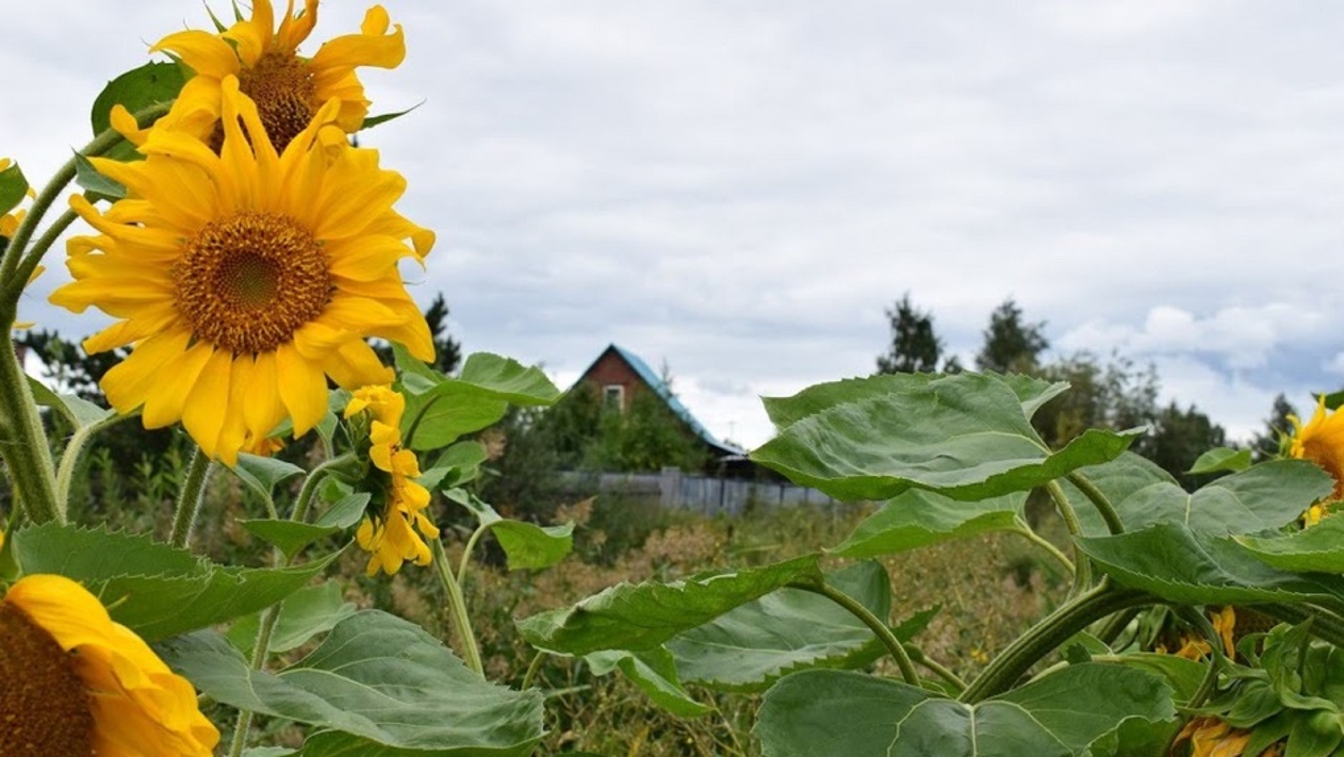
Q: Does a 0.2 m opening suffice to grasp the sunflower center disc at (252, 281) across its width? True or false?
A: true
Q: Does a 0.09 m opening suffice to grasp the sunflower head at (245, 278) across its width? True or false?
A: false
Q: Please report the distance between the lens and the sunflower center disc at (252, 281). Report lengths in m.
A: 1.21 m
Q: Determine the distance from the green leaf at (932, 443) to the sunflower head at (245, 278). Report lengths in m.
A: 0.42 m
